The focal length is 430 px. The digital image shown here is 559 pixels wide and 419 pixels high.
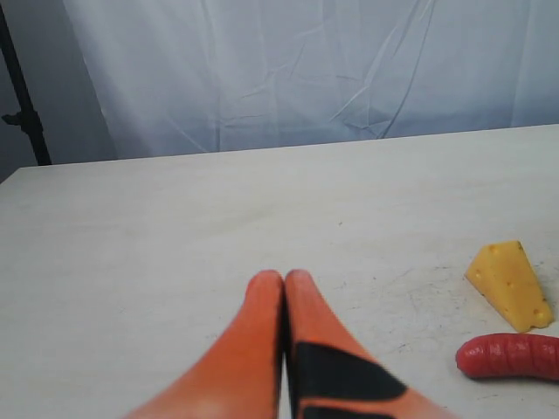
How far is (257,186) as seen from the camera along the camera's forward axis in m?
0.588

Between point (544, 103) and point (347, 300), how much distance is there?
557mm

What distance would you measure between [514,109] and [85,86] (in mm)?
712

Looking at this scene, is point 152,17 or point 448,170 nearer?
point 448,170

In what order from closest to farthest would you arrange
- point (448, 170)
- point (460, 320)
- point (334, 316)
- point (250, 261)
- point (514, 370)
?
point (334, 316)
point (514, 370)
point (460, 320)
point (250, 261)
point (448, 170)

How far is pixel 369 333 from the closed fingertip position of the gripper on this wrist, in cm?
25.7

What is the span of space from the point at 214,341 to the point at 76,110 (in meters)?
0.546

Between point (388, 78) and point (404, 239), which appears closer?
point (404, 239)

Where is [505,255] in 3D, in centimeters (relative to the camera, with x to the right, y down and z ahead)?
(18.5, 5.3, 35.4)

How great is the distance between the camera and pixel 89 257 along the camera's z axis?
0.478 m

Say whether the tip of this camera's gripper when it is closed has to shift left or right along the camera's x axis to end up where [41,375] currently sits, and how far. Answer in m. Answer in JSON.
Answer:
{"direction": "left", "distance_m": 0.189}

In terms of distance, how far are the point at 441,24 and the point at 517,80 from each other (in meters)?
0.161

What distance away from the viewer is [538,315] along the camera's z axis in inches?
13.42

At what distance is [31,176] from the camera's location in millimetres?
684

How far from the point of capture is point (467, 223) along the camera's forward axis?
1.547 ft

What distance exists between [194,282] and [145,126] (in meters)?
0.412

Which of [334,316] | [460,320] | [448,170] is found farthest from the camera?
[448,170]

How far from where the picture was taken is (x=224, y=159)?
0.676 metres

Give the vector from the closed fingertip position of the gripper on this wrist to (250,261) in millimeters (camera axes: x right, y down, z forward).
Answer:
(-31, 42, 326)

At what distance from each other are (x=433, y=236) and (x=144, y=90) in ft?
1.688

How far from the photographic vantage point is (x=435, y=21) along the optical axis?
65.4cm

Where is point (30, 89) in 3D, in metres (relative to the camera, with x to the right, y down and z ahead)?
(-0.411, -0.166, 0.720)

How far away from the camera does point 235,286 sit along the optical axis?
414 millimetres

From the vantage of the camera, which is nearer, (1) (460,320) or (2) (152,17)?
(1) (460,320)

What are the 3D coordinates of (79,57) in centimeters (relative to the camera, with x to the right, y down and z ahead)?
(-31.6, -21.1, 69.2)

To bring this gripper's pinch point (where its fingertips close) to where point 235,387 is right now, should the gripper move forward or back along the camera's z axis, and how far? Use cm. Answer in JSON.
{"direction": "back", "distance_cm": 5.4}

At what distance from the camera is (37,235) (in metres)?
0.528
